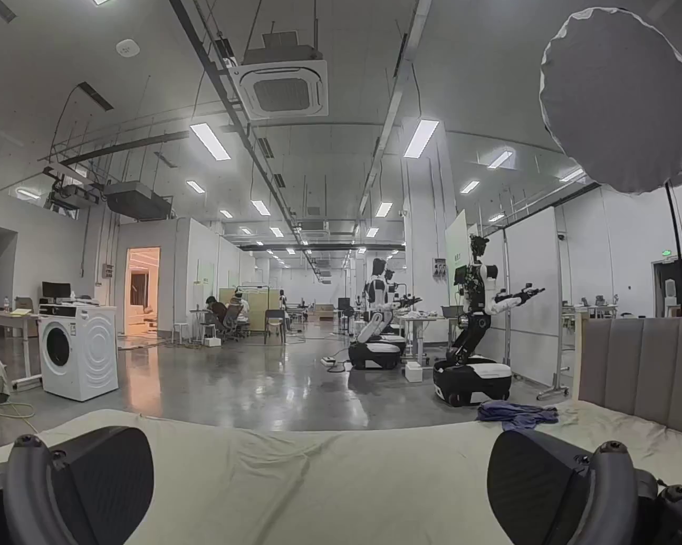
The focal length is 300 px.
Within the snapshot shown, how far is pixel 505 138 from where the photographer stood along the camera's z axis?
22.633 ft

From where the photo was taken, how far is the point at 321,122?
6757mm

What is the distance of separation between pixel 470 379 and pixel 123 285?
788.2 centimetres

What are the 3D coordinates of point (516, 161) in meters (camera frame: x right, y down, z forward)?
(5.135, -3.279, 7.488)

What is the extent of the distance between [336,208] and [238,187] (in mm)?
2973

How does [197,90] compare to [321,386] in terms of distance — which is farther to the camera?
[197,90]

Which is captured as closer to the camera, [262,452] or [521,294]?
[262,452]

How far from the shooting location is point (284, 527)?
41.1 cm

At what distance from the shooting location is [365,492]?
55.0 cm

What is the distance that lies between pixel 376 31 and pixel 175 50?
3.515 meters

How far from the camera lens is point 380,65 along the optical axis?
482.1 cm

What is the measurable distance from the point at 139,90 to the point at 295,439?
7051 millimetres

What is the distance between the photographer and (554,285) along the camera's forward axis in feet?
7.959

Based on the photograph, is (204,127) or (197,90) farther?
(197,90)

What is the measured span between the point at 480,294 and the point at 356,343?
2.107m

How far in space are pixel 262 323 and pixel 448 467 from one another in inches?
266.09

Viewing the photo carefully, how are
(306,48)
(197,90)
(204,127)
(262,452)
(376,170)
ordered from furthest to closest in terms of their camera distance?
(376,170)
(197,90)
(204,127)
(306,48)
(262,452)

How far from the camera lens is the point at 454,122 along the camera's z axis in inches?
257.96

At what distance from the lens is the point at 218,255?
7.641m

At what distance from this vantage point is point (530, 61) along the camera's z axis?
3.971 m

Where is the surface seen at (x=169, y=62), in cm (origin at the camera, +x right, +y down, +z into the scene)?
(-309.2, -396.2, 407.0)

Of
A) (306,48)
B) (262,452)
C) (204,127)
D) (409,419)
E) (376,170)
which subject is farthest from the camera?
(376,170)

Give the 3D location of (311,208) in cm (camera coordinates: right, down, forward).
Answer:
(-89.9, -198.5, 908.6)
